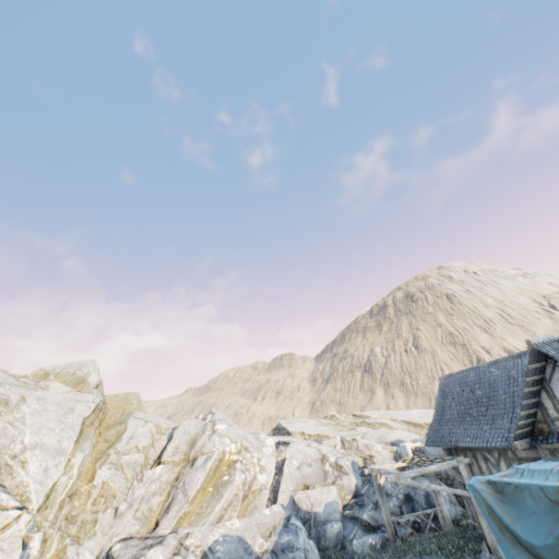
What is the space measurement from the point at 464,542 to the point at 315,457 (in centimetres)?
919

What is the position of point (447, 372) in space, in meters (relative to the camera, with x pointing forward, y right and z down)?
(62.31, 35.36, 19.58)

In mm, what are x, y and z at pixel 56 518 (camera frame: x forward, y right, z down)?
(13260, -10016, 10787)

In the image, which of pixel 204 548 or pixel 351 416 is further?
pixel 351 416

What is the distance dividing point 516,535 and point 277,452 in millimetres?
15117

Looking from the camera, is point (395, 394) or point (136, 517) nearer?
point (136, 517)

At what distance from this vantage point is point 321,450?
20.1 meters

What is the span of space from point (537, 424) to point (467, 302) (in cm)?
8138

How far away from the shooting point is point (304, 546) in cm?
1237

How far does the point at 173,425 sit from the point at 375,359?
6732 centimetres

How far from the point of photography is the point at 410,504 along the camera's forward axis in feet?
50.6

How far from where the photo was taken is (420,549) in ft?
39.6

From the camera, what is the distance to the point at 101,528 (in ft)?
45.4

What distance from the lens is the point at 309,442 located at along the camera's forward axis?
2074 centimetres

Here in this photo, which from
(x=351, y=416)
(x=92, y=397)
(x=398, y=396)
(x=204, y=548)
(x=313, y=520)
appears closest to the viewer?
(x=204, y=548)

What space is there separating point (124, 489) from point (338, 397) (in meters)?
67.8

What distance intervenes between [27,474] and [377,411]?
29.5m

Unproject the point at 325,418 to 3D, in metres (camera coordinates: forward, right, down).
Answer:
(32.44, 5.00, 15.27)

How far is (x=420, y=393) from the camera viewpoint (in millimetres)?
61068

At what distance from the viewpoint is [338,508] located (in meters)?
15.6

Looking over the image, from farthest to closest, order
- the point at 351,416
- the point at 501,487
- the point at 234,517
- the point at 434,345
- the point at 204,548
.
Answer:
the point at 434,345 > the point at 351,416 > the point at 234,517 > the point at 204,548 > the point at 501,487

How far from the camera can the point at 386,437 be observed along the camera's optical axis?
2400 centimetres

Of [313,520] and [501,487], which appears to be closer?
[501,487]
